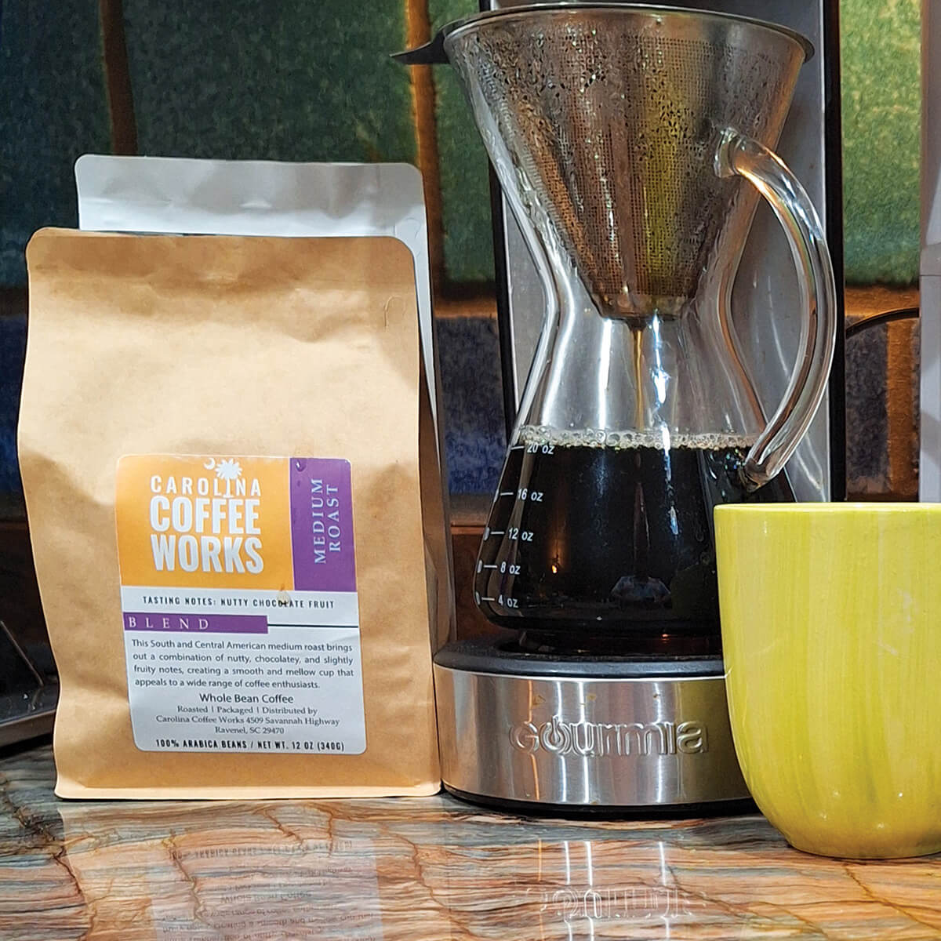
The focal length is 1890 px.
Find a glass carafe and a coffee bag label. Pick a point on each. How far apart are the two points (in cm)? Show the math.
Glass carafe: at (638, 310), depth ≈ 67.5 cm
Coffee bag label: at (240, 604), depth ≈ 69.8 cm
Offset in the image plane ≈ 18.0 cm
Depth offset = 69.8 - 67.5 = 2.3 cm
Total distance = √(offset in the image plane² + depth offset²) = √(18.0² + 2.3²) = 18.1 cm
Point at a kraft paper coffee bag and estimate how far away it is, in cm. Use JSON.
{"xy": [230, 517], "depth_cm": 69.8}
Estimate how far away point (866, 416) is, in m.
0.829
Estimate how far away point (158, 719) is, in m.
0.705
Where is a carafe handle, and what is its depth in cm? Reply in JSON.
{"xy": [811, 301], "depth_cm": 64.2}
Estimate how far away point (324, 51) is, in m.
0.862
